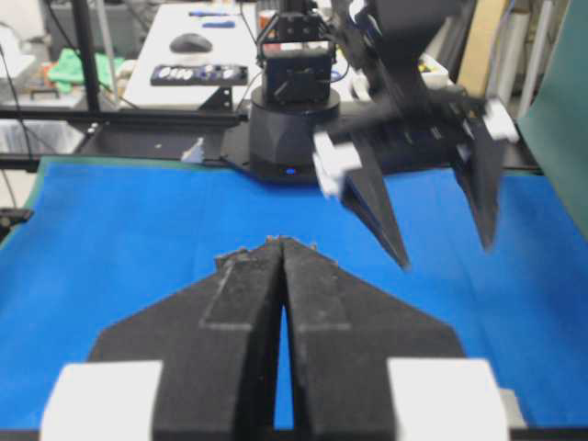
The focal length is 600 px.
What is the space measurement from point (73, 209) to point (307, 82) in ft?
1.039

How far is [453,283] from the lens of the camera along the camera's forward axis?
0.619m

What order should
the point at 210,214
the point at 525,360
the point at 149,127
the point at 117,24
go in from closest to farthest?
the point at 525,360
the point at 210,214
the point at 149,127
the point at 117,24

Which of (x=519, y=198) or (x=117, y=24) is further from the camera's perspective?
(x=117, y=24)

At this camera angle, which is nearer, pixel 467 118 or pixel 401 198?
pixel 467 118

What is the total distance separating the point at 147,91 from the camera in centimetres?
117.4

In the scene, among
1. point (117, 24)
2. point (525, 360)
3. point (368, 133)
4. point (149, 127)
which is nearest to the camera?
point (368, 133)

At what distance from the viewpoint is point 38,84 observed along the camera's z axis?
10.456ft

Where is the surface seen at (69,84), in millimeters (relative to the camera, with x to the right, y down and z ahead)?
(-1180, -770, 3189)

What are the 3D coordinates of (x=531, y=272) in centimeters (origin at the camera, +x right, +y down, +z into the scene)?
(26.0, 4.7, 64.2)

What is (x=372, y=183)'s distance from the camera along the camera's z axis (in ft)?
1.209

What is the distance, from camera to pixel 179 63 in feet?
4.304

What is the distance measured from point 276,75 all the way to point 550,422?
0.470 m

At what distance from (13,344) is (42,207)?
22.7cm

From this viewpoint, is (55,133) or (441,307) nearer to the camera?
(441,307)

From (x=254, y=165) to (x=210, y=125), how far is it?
17.7cm

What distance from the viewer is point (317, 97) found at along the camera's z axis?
2.447ft

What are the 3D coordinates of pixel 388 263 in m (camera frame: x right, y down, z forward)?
(0.105, 0.037, 0.642)

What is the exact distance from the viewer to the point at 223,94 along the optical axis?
3.043 feet

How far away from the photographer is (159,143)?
2.813 ft

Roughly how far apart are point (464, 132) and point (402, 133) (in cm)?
4.1

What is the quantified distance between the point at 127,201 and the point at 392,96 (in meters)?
0.419

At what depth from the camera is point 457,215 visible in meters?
0.727
